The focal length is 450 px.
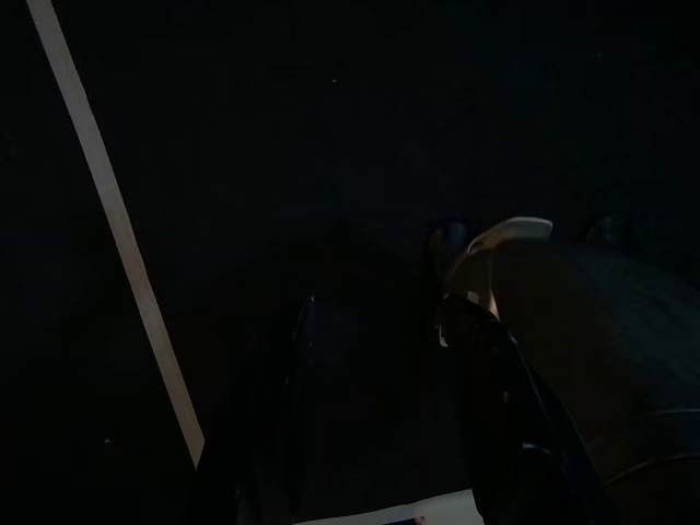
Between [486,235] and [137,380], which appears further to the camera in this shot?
[137,380]

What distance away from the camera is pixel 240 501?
63mm

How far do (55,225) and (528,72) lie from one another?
0.69 meters

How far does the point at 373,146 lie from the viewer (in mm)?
612

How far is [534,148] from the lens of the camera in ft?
1.99

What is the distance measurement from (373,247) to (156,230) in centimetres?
30.6

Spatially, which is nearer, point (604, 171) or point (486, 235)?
point (486, 235)

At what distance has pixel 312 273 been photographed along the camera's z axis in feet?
2.08

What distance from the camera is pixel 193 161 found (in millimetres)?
608

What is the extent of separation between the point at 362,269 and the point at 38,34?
0.53m

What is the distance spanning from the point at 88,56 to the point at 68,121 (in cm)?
9.1

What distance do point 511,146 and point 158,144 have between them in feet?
1.58

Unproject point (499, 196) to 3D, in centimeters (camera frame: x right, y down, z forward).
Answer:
(20.1, -8.9, 61.7)

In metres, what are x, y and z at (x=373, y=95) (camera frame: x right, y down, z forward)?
(0.026, -0.223, 0.602)

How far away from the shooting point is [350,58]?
23.39 inches

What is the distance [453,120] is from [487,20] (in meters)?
0.14

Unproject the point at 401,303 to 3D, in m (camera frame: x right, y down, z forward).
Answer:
(0.069, 0.061, 0.639)

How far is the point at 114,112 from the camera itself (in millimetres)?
599

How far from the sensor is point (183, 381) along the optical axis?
66.2 cm

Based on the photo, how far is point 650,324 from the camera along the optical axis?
5.28 inches
